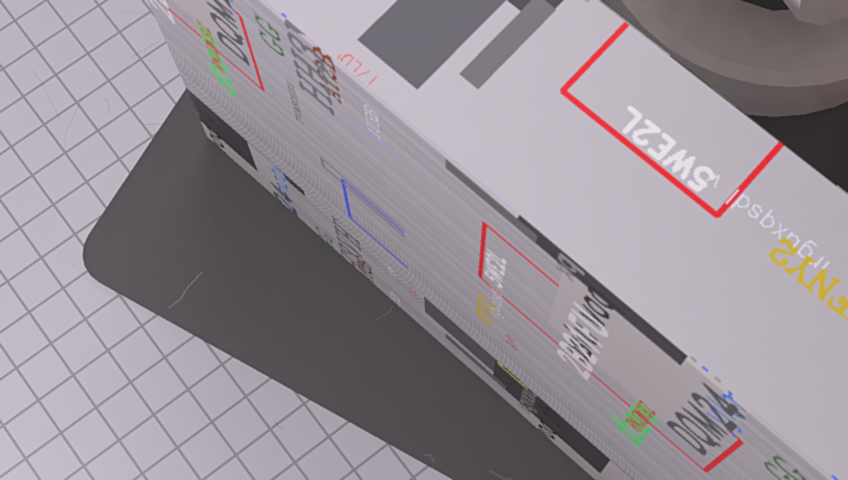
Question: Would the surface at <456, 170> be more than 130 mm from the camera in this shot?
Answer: yep

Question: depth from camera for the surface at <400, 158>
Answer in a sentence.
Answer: The image puts the surface at <400, 158> at a depth of 341 mm.

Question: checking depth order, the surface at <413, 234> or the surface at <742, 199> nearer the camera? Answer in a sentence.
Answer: Looking at the surface at <413, 234> and the surface at <742, 199>, the camera sits closer to the surface at <742, 199>.

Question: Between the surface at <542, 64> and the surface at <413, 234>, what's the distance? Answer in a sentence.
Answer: The surface at <542, 64> and the surface at <413, 234> are 90 mm apart.

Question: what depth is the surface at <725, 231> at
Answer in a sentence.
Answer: The surface at <725, 231> is at a depth of 305 mm.

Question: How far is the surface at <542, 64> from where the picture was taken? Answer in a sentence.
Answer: The depth of the surface at <542, 64> is 318 mm.

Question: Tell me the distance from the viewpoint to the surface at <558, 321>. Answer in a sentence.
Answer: The estimated depth of the surface at <558, 321> from the camera is 349 mm.

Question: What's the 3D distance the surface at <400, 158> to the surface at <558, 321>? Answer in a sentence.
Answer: In the real scene, the surface at <400, 158> and the surface at <558, 321> are separated by 59 mm, point to point.

